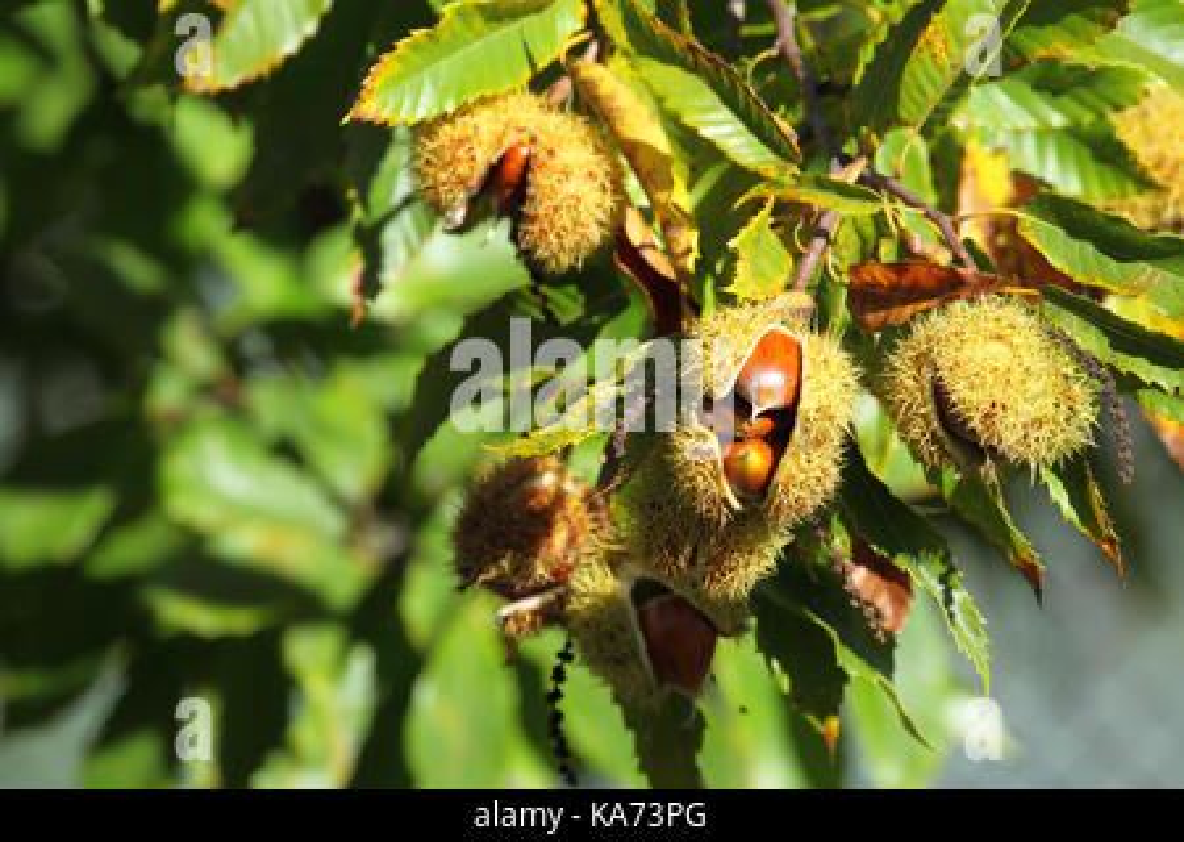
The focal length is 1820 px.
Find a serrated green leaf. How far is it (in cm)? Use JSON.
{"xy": [914, 553], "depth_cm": 46.2}
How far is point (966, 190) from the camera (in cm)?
52.8
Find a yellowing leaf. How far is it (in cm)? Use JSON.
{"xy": [911, 290], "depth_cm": 43.5}
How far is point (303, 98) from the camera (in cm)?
58.7
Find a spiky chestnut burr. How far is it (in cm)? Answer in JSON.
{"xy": [743, 451], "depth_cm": 42.1}
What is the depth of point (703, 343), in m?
0.433
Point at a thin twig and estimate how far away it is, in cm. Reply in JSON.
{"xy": [924, 209], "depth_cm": 45.4}
